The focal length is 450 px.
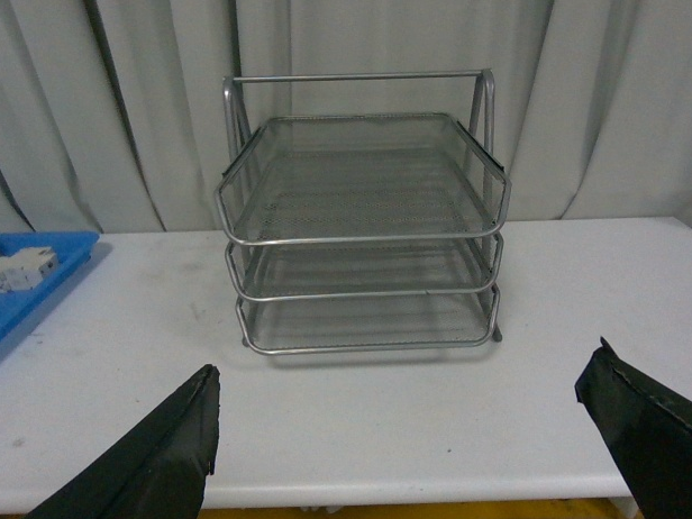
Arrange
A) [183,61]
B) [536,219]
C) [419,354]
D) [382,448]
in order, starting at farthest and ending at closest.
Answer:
[536,219]
[183,61]
[419,354]
[382,448]

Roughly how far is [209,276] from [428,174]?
34.5 centimetres

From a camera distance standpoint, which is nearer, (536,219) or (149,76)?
(149,76)

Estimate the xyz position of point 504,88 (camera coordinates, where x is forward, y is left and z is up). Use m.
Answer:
(0.623, -0.222, 0.239)

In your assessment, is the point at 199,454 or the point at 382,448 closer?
the point at 199,454

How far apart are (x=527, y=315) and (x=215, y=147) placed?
477mm

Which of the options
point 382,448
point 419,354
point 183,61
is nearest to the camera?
point 382,448

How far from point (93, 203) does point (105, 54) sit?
8.97 inches

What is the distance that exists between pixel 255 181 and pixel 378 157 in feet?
0.727

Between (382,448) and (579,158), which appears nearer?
(382,448)

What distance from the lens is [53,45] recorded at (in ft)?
1.875

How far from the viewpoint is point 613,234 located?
2.225 ft

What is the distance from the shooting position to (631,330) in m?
0.496

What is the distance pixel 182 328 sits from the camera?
1.720ft

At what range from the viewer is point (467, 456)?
1.188ft

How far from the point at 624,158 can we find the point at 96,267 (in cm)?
79.5

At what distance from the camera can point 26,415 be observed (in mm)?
420

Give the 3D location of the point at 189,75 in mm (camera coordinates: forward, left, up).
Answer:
(592, 207, 243)

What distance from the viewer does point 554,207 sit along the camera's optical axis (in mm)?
716

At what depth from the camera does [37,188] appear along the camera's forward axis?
691 millimetres

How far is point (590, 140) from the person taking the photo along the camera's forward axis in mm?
657

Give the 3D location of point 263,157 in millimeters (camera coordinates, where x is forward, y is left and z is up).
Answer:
(578, 106, 131)

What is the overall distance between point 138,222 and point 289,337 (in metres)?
0.393
